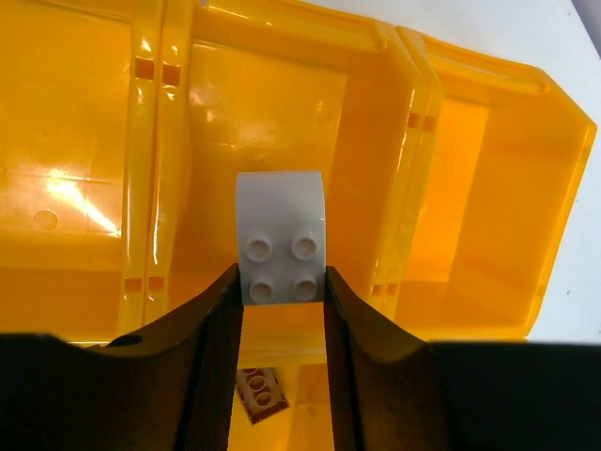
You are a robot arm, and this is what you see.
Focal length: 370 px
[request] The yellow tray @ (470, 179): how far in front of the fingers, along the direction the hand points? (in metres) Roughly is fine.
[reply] 0.13 m in the pointing direction.
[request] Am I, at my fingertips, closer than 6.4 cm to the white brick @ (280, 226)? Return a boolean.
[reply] true
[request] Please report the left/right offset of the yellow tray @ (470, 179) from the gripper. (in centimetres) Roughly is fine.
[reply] Best guess: 14 cm right.
